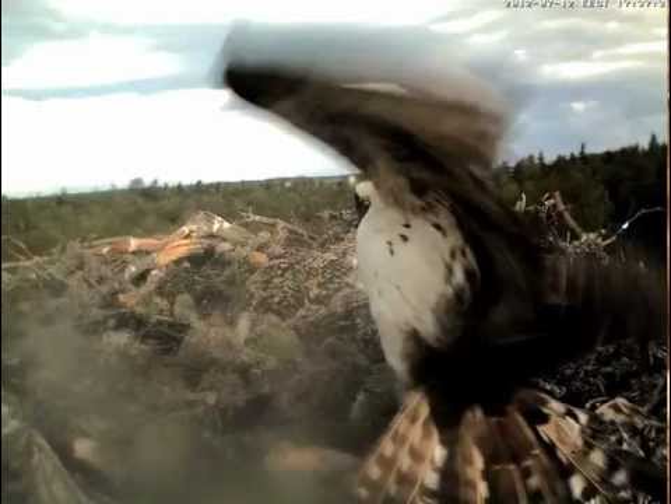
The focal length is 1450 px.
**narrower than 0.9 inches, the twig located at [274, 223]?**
yes

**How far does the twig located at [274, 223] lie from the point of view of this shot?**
3167 millimetres

